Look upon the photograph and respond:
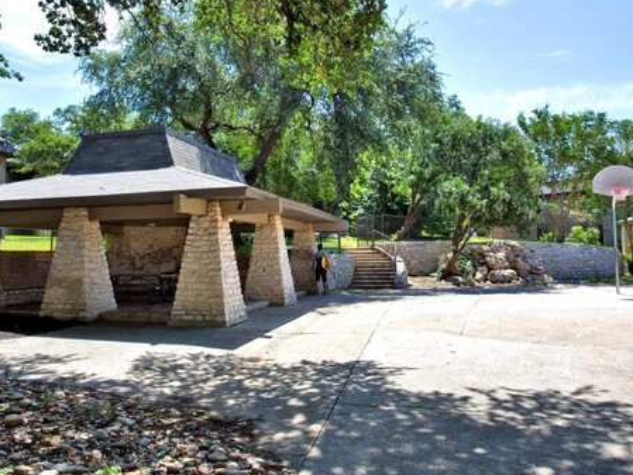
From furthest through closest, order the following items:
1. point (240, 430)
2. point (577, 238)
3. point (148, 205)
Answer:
point (577, 238), point (148, 205), point (240, 430)

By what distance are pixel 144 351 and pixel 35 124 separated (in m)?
32.1

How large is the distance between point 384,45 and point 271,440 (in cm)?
1547

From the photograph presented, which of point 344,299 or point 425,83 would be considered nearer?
point 344,299

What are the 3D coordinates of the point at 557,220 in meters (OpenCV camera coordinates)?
(13.09, -0.98, 29.24)

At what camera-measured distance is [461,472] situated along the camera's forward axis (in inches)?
137

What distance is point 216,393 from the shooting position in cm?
534

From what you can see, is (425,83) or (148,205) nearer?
(148,205)

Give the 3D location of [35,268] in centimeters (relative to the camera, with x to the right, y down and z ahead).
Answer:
(-855, 95, 1465)

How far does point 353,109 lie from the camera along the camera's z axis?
18.4m

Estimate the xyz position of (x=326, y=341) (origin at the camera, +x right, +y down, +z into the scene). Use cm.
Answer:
(14, 170, 839)

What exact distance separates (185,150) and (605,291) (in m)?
15.0

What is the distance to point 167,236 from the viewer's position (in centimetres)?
1858

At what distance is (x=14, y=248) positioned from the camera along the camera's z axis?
1844cm

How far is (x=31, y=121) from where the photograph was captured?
3881 centimetres

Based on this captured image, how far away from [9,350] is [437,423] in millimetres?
6278

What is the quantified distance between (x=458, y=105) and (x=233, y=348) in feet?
60.4

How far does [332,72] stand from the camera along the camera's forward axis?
28.7ft

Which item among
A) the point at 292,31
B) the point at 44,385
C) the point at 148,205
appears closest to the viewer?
the point at 44,385

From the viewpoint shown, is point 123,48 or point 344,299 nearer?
point 344,299

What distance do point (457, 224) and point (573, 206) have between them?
36.1 feet

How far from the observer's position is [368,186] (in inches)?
1457

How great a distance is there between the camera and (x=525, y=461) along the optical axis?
3.71 m
